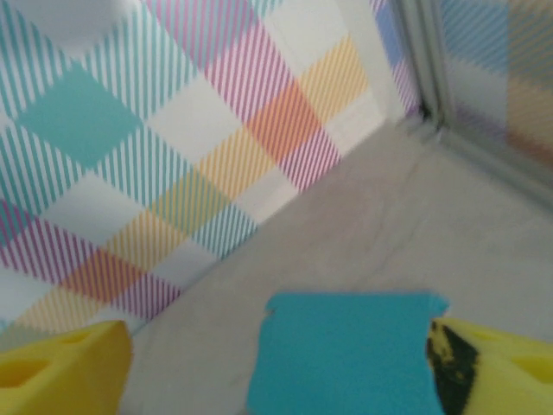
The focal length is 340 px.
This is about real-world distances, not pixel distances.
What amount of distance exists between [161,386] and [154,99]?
1.331ft

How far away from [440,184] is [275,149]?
0.748 feet

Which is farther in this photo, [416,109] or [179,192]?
[416,109]

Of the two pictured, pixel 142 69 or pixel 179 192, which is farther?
pixel 179 192

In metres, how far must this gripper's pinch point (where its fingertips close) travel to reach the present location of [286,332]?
0.37

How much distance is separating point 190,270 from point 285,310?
0.19m

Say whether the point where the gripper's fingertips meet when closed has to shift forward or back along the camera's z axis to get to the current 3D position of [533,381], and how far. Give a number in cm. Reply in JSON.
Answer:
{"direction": "back", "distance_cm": 3.3}

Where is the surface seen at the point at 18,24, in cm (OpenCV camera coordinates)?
(-22.3, -16.1, 29.6)

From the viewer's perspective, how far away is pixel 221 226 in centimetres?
53.5

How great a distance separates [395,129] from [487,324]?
307 millimetres

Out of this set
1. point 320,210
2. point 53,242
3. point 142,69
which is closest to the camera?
point 142,69

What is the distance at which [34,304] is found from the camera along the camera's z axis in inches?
18.97

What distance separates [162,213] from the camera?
0.48 meters

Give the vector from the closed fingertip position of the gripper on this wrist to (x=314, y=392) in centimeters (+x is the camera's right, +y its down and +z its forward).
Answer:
(4.7, 17.4, 29.2)

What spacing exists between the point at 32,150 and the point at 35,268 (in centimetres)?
17.6

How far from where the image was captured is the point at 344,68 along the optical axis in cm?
45.8

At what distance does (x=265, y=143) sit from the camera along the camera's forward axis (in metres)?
0.48

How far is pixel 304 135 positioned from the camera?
497 millimetres

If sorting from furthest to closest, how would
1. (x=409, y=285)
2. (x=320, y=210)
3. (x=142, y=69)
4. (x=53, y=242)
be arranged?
(x=320, y=210), (x=53, y=242), (x=409, y=285), (x=142, y=69)

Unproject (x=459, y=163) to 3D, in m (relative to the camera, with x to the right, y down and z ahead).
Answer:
(0.248, -0.060, 0.448)

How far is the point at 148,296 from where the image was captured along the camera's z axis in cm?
56.2

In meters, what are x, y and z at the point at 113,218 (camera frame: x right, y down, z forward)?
(-0.212, 0.013, 0.450)

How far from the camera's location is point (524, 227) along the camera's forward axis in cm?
36.9

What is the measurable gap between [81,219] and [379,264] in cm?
38.5

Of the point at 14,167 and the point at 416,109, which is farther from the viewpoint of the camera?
the point at 416,109

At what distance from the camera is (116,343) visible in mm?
87

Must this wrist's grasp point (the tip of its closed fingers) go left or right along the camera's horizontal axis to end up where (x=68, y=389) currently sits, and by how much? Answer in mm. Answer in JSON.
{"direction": "left", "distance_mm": 43}
